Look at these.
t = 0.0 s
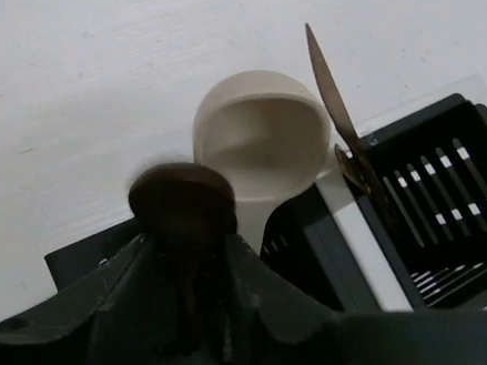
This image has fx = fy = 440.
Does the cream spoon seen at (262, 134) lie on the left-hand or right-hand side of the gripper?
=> Right.
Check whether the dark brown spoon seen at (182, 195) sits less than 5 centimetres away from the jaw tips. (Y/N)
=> Y.
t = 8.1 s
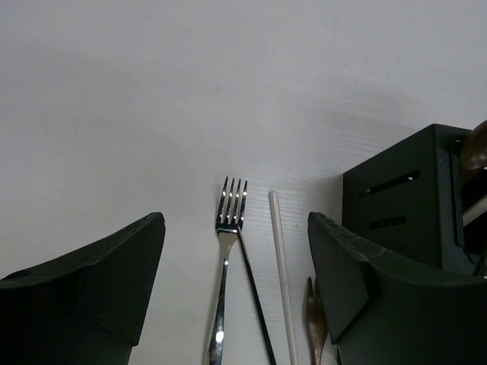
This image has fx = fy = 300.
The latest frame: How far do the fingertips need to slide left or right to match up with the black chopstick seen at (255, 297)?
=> Right by 1.5 centimetres.
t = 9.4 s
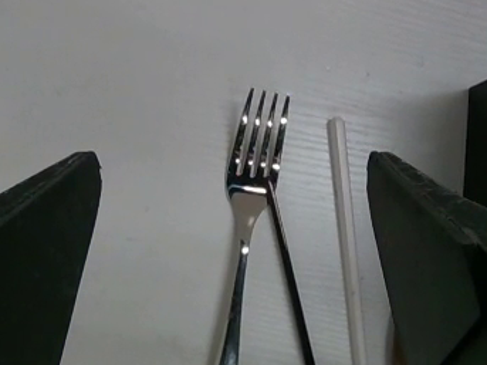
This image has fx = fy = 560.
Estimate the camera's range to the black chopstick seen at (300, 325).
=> 27.2 centimetres.
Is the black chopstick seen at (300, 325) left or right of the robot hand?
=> Right.
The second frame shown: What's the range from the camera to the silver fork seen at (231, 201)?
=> 29.3 centimetres.
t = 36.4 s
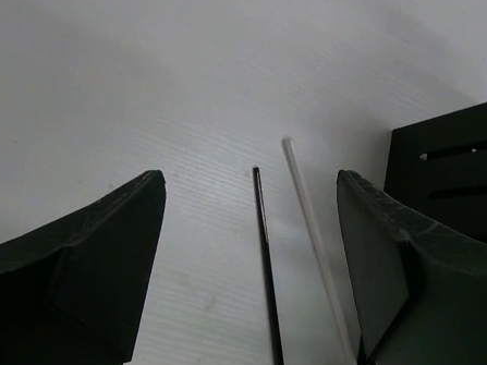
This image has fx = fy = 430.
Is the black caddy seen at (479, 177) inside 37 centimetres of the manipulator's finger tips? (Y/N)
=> Y.
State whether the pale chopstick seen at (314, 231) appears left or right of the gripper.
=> Right.
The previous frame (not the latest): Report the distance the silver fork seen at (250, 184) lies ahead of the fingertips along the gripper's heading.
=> 6.6 centimetres.
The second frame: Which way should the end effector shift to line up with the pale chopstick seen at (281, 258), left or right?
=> Right.
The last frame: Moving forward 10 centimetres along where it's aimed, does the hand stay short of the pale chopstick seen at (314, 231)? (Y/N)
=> N.
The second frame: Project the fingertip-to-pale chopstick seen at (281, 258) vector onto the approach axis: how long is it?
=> 4.5 centimetres.
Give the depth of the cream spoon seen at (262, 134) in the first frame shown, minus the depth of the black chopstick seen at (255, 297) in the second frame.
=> -13.3 centimetres.
